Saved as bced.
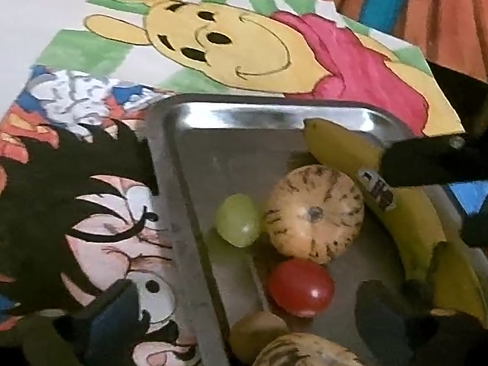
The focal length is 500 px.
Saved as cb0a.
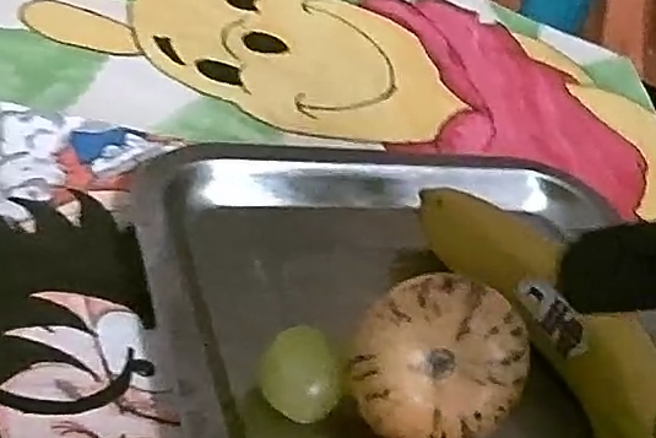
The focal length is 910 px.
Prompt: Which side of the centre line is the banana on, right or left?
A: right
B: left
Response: A

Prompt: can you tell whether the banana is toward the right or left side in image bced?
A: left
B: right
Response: B

